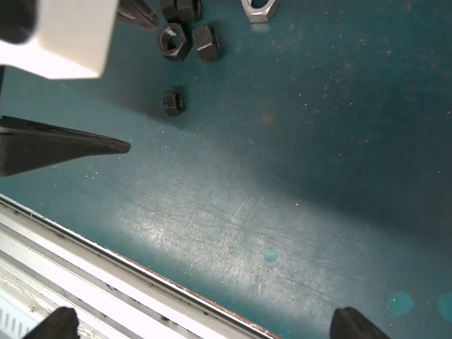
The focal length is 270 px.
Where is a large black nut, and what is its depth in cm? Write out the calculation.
Pixel: (174, 42)
Edges: (164, 26), (183, 59)
Apparent span = √((183 − 164)² + (59 − 26)²) = 38 px
Real span ≈ 2.9 cm
Distance from the camera = focal length × real span / apparent span = 270 × 2.9 / 38 = 20.6 cm
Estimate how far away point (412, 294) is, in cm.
17.1
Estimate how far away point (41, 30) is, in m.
0.067
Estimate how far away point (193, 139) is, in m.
0.218
